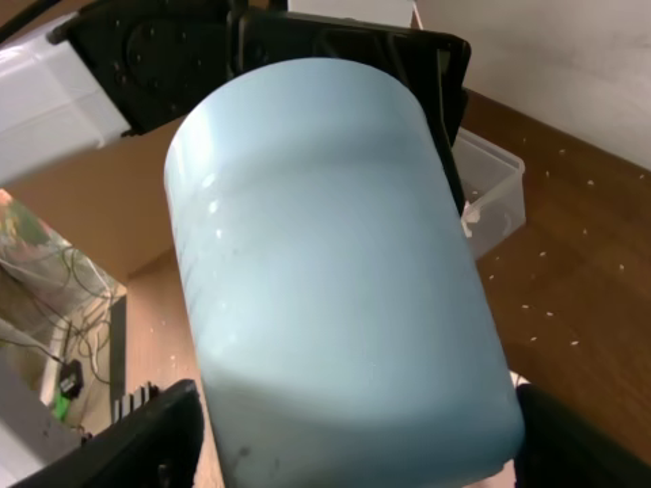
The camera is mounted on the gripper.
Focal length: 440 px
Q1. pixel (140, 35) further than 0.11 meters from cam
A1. Yes

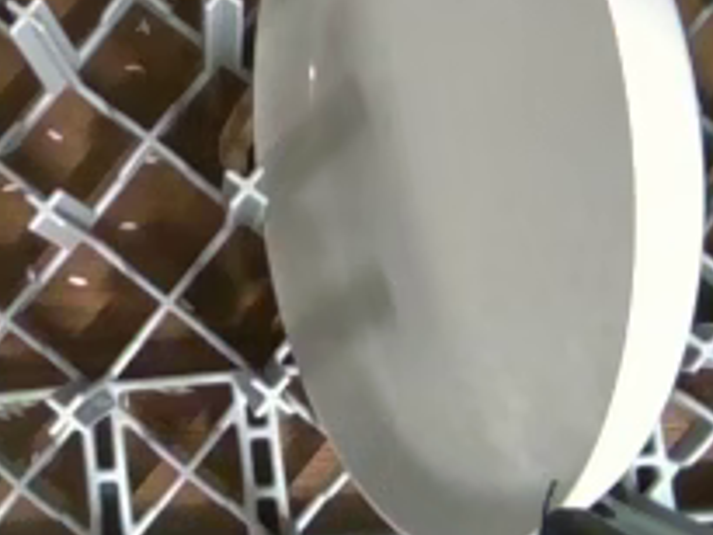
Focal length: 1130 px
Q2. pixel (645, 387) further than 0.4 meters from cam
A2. No

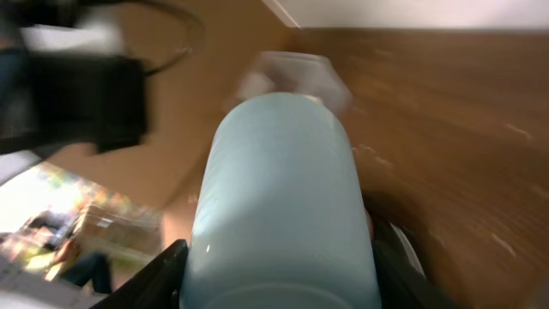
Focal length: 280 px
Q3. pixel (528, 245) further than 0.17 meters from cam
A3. Yes

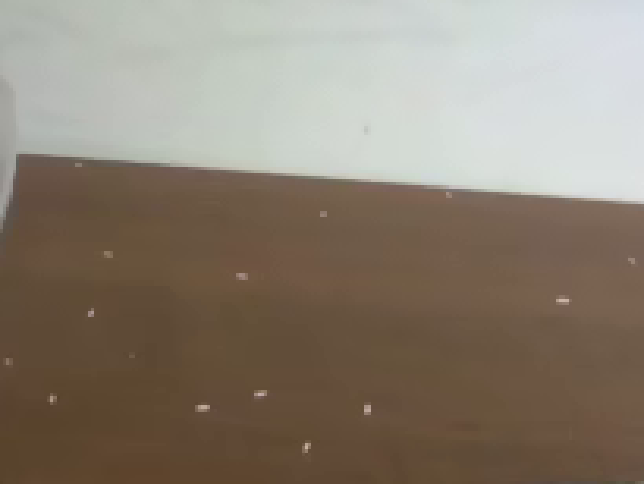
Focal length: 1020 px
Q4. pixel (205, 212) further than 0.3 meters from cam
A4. Yes

